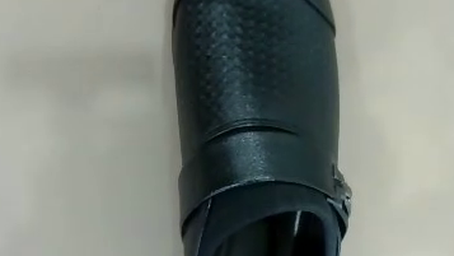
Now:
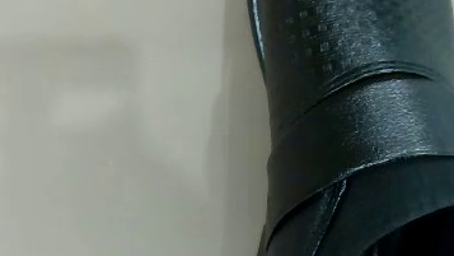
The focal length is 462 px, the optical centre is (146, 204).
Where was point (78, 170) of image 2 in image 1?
[62, 187]
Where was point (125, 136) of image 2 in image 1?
[93, 164]
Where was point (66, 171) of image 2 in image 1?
[54, 188]
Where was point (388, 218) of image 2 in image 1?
[226, 222]
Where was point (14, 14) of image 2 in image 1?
[15, 81]
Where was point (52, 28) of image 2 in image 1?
[41, 90]
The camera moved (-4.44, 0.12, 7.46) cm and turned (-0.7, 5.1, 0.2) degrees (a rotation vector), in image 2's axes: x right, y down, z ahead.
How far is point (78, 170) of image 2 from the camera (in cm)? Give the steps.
Same point in image 1: (62, 187)
Lens distortion: small
Corrected for the turn = (62, 187) rotated by (0.7, -5.1, -0.2) degrees = (19, 181)
Disparity in x = 19 − 78 = -59 px
Pixels from centre = 19 − 146 = -127 px
Depth = (focal length × move right − pixels from centre × move ahead) ÷ disparity = (462 × (-4.44) − (-127) × 7.46) ÷ (-59) = (-2051.28 − (-947.42)) ÷ (-59) = -1103.86 ÷ (-59) = 18.7 cm
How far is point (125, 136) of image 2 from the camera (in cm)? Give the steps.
Same point in image 1: (93, 164)
Lens distortion: small
Corrected for the turn = (93, 164) rotated by (0.7, -5.1, -0.2) degrees = (51, 158)
Disparity in x = 51 − 125 = -74 px
Pixels from centre = 51 − 146 = -95 px
Depth = (focal length × move right − pixels from centre × move ahead) ÷ disparity = (462 × (-4.44) − (-95) × 7.46) ÷ (-74) = (-2051.28 − (-708.7)) ÷ (-74) = -1342.58 ÷ (-74) = 18.1 cm
